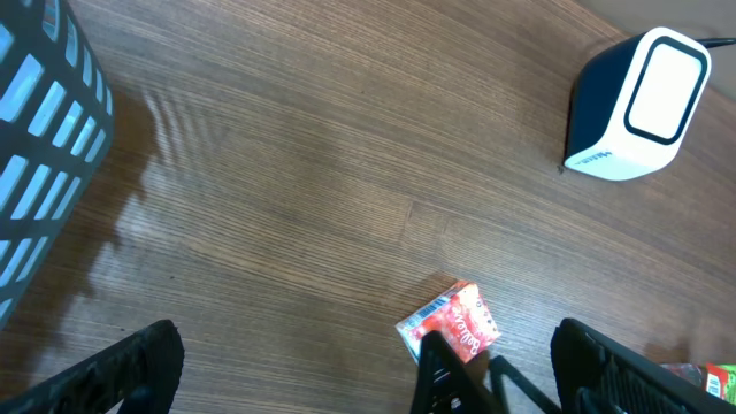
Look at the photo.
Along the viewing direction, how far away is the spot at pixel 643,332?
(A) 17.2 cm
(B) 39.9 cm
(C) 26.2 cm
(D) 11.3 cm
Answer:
(B) 39.9 cm
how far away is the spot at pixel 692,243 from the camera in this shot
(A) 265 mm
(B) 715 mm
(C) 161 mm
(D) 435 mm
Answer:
(D) 435 mm
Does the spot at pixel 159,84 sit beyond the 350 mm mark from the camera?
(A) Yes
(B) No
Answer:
(B) No
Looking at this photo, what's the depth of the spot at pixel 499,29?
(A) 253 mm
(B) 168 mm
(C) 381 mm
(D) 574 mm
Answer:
(C) 381 mm
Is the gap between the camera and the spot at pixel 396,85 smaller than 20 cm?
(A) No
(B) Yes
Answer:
(A) No
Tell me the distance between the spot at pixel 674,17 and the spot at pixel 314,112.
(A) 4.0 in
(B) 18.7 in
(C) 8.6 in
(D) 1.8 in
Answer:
(B) 18.7 in
